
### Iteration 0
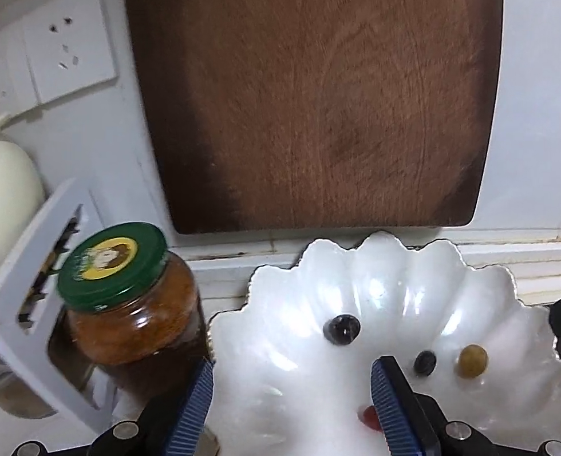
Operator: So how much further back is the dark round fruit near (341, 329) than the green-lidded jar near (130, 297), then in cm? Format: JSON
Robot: {"value_cm": 9.9}
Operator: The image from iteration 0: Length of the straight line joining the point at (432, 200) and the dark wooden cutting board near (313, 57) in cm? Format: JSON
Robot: {"value_cm": 15.1}
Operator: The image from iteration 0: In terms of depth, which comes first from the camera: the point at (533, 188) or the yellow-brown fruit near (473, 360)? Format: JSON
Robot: {"value": "yellow-brown fruit near (473, 360)"}

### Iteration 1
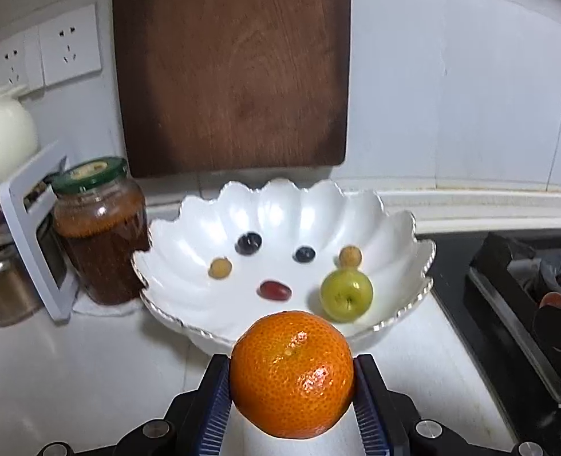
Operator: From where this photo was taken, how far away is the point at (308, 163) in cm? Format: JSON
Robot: {"value_cm": 42.8}
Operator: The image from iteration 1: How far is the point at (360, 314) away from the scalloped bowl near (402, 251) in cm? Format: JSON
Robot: {"value_cm": 9.5}
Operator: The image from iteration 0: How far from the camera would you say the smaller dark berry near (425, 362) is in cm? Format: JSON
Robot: {"value_cm": 25.7}
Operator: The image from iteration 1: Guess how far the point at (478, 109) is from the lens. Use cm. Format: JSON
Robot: {"value_cm": 44.0}
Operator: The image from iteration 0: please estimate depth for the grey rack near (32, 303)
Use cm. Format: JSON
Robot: {"value_cm": 20.4}
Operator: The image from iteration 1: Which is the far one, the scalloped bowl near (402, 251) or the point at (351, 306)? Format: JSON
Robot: {"value": "scalloped bowl near (402, 251)"}
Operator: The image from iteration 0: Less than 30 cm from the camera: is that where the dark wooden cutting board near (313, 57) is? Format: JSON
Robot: {"value": true}
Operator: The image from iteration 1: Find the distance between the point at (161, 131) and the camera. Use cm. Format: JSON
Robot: {"value_cm": 39.6}
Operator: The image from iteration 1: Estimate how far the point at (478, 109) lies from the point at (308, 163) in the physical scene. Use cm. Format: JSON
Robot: {"value_cm": 27.2}
